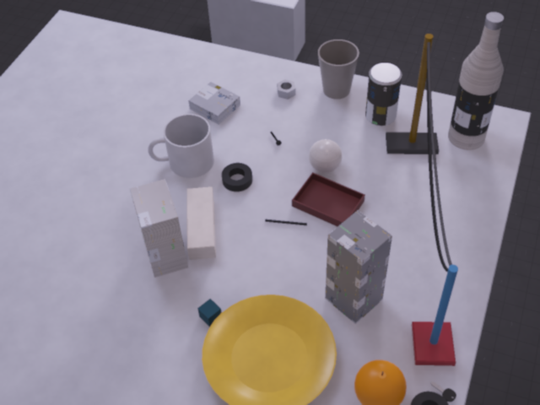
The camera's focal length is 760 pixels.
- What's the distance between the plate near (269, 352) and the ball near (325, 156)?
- roughly 41 centimetres
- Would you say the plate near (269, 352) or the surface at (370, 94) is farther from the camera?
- the surface at (370, 94)
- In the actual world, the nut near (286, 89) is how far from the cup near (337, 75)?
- roughly 14 centimetres
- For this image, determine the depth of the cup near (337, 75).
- roughly 159 centimetres
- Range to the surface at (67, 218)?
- roughly 147 centimetres
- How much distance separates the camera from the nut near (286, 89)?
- roughly 168 centimetres
